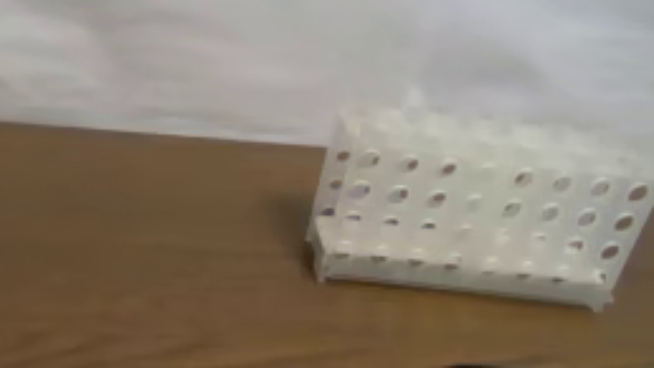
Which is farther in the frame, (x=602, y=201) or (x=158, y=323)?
(x=602, y=201)

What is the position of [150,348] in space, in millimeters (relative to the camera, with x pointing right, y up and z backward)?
(-86, -81, -394)

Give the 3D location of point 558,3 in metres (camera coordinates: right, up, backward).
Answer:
(0.168, 0.134, -0.680)

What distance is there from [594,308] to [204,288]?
0.242 m

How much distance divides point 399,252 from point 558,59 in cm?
27.0

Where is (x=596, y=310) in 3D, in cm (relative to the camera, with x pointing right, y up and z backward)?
(15.9, -7.8, -53.8)

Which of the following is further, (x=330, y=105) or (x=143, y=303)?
(x=330, y=105)

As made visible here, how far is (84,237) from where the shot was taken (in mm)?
473

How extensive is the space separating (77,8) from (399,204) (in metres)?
0.271

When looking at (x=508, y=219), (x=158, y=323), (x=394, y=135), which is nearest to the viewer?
(x=158, y=323)

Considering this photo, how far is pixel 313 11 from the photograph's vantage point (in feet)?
2.060

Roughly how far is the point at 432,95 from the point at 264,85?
135mm

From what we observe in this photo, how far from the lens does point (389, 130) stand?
1.600 feet

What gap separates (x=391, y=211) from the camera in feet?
1.631

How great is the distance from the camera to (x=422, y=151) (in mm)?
485

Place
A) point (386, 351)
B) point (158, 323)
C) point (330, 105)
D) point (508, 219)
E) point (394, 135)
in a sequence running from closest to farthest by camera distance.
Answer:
point (158, 323) → point (386, 351) → point (394, 135) → point (508, 219) → point (330, 105)

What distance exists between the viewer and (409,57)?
2.183 feet

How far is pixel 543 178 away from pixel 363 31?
19.9cm

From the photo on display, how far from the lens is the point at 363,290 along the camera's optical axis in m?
0.495

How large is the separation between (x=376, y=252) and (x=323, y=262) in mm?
33

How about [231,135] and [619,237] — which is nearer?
[619,237]

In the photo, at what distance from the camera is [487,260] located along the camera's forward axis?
53.1 centimetres

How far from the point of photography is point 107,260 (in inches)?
17.96
